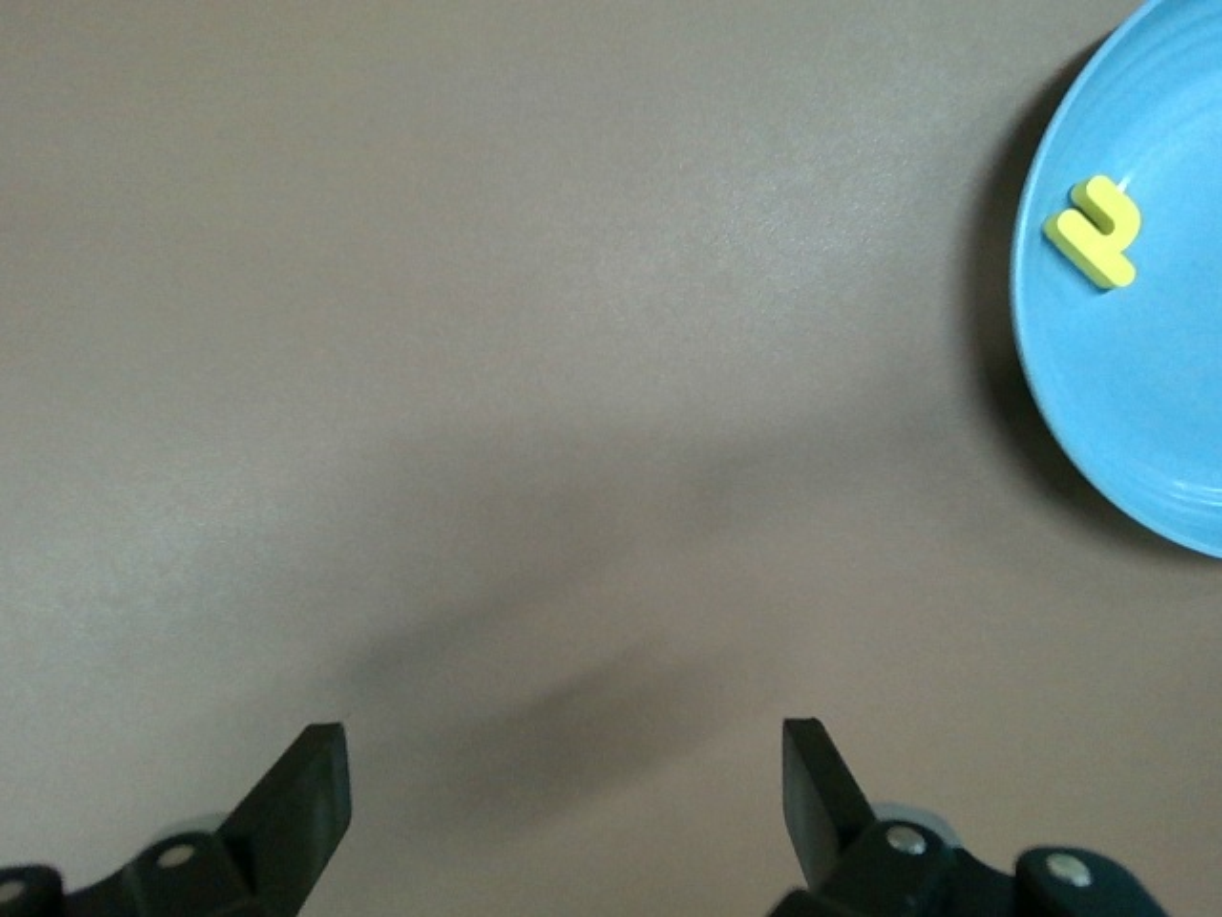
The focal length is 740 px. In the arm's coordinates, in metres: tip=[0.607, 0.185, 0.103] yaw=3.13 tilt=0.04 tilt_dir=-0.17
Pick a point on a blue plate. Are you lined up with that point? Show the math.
Blue plate: pixel (1121, 363)
Going straight down, the gripper lands at: (595, 592)
Offset right in the picture: about 0.185 m
Offset up in the picture: about 0.080 m
Picture right, in the arm's axes = (cos(yaw), sin(yaw)) = (cos(3.13), sin(3.13)) = (-1.000, 0.012)
Picture up, in the arm's axes = (-sin(yaw), cos(yaw)) = (-0.012, -1.000)
Move = offset right * picture right + offset up * picture up = 0.185 * (-1.000, 0.012) + 0.080 * (-0.012, -1.000) = (-0.186, -0.078) m
New position = tip + move = (0.607, 0.185) + (-0.186, -0.078) = (0.421, 0.107) m
Distance to move = sqrt((-0.186)^2 + (-0.078)^2) = 0.202 m
Lined up (within 0.02 m)? 0.202 >= 0.02, so no
